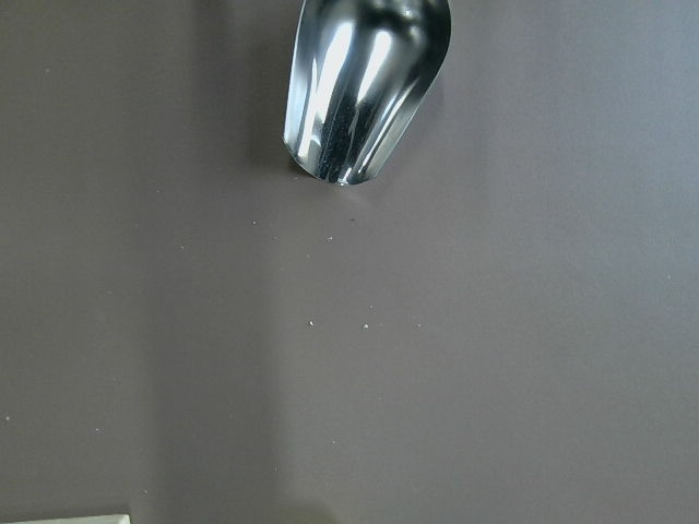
### Checking: how far is the spot at pixel (409,98) from my camera right now?
~33.2 centimeters.

### Depth estimate for the spot at pixel (664,490), please.
~36.9 centimeters.

### the depth at the spot at pixel (357,168)?
~34.5 centimeters.

